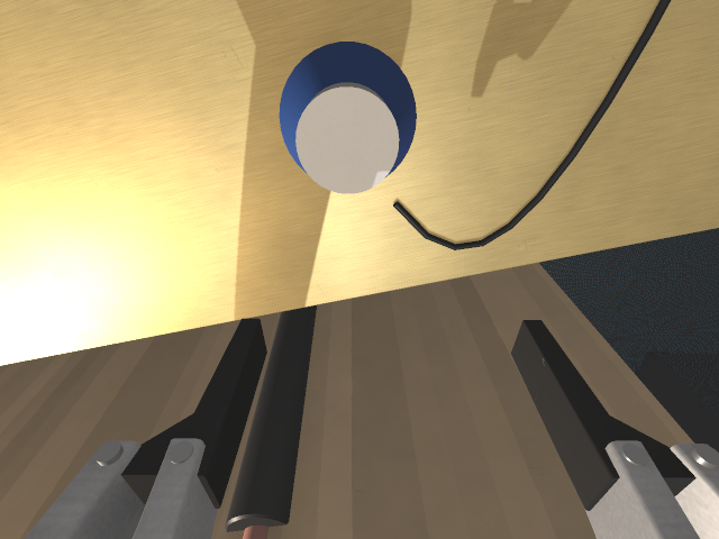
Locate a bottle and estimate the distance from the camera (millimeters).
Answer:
(347,117), 96 millimeters

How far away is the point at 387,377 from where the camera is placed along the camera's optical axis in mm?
593

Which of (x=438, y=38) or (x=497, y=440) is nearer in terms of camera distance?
(x=438, y=38)

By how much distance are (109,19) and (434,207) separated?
199 millimetres

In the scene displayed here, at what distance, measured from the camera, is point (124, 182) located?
0.701 feet

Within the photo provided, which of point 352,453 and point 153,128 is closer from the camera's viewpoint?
point 153,128

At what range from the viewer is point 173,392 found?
67.8 cm

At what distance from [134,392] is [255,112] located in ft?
2.404

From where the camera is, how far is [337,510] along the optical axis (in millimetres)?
440

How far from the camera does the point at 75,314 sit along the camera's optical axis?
270 millimetres

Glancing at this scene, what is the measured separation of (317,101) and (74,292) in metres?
0.269

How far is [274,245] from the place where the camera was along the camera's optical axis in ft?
0.788

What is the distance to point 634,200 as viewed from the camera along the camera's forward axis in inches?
8.96

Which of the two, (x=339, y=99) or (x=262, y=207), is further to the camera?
(x=262, y=207)

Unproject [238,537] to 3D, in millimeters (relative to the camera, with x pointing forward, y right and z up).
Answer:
(440, -154, -343)

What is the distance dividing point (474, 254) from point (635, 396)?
417 mm

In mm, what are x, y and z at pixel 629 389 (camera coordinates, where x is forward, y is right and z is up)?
(484, 380, -168)

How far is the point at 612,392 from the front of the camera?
1.594 ft
